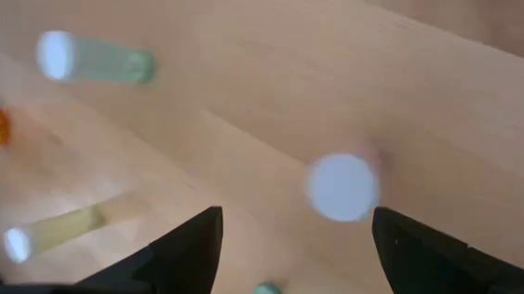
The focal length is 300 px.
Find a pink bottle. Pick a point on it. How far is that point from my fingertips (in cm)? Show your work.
Where the fingertips would meet: at (306, 219), depth ≈ 10.9 cm
Pink bottle: at (342, 186), depth ≈ 11.6 cm
Ahead = object depth - fingertip depth = 11.6 - 10.9 = 0.7 cm
Right of the fingertips ≈ 1.5 cm
Down from the fingertips ≈ -1.2 cm
Total distance = √(ahead² + right² + down²) = √(0.7² + 1.5² + (-1.2)²) = 2.0 cm
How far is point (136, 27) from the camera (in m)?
0.22
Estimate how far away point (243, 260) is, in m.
0.22
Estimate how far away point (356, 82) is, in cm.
16.1
